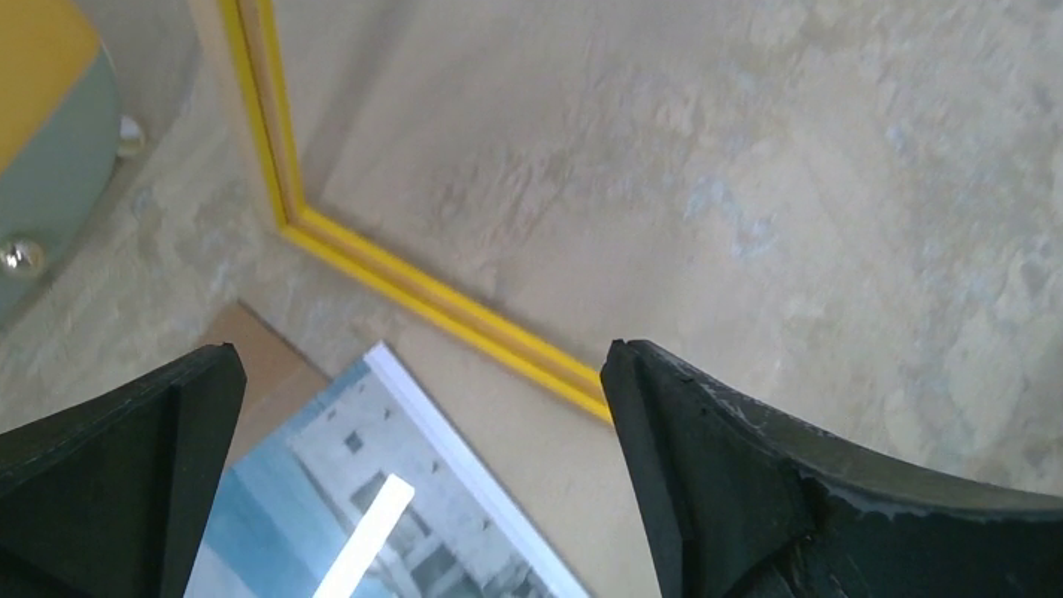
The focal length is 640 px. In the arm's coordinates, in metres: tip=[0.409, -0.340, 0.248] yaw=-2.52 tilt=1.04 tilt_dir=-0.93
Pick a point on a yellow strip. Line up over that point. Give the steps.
Yellow strip: at (313, 231)
Spot straight below the gripper: (457, 373)
Error right in the image ~ -0.085 m
Error up in the image ~ 0.081 m
Image right, in the arm's axes = (cos(yaw), sin(yaw)) = (cos(-2.52), sin(-2.52)) = (-0.813, -0.582)
Image up, in the arm's axes = (-sin(yaw), cos(yaw)) = (0.582, -0.813)
Move = error right * image right + error up * image up = -0.085 * (-0.813, -0.582) + 0.081 * (0.582, -0.813) = (0.116, -0.016) m
Goal = tip + move = (0.409, -0.340) + (0.116, -0.016) = (0.525, -0.356) m
Distance to move = sqrt(0.116**2 + (-0.016)**2) = 0.117 m
Lined up to begin with (within 0.02 m)? 0.117 >= 0.02, so no
